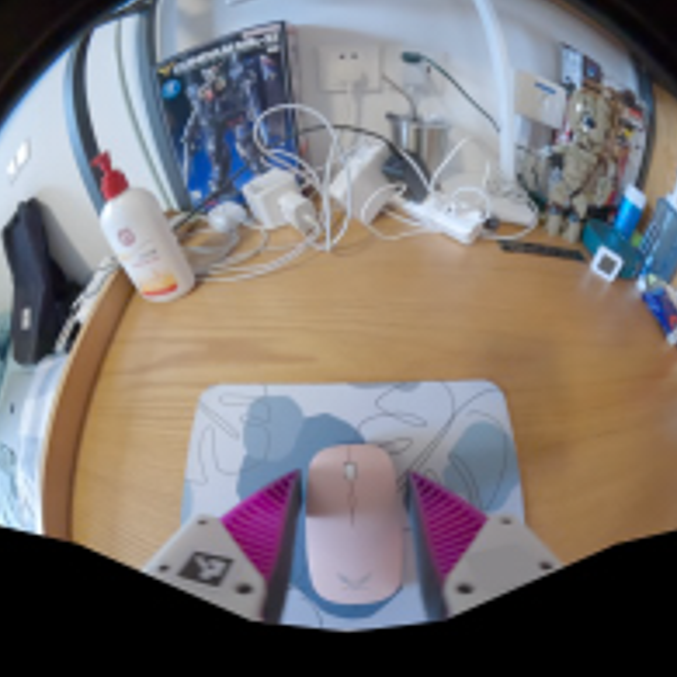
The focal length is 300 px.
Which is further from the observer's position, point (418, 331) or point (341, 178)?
point (341, 178)

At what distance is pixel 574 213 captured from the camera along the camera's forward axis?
0.328 meters

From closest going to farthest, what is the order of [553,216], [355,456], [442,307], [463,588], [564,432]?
[463,588] < [355,456] < [564,432] < [442,307] < [553,216]

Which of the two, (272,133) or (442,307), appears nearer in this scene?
(442,307)

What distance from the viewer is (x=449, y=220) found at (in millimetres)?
324

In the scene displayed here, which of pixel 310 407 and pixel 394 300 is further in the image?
pixel 394 300

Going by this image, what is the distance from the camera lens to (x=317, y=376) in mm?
256

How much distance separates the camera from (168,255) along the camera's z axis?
0.287m

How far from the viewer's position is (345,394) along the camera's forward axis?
242 millimetres

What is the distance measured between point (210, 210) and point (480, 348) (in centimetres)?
44.1

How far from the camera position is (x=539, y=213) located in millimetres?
373

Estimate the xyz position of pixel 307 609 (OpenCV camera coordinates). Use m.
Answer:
(-0.024, 0.185, 0.143)

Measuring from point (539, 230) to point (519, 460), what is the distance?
354 mm

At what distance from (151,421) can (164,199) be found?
446 mm

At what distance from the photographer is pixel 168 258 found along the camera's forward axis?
0.950ft

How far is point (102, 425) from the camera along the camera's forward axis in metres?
0.244

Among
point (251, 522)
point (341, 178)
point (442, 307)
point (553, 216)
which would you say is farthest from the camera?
point (553, 216)

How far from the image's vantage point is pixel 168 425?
0.787ft

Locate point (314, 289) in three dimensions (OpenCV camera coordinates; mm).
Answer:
(-26, -51, 317)

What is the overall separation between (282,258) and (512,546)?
1.140 feet

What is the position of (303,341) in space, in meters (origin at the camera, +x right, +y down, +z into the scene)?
(-0.032, 0.003, 0.278)

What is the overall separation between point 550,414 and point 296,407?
0.220 m

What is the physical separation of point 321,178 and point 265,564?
19.78 inches
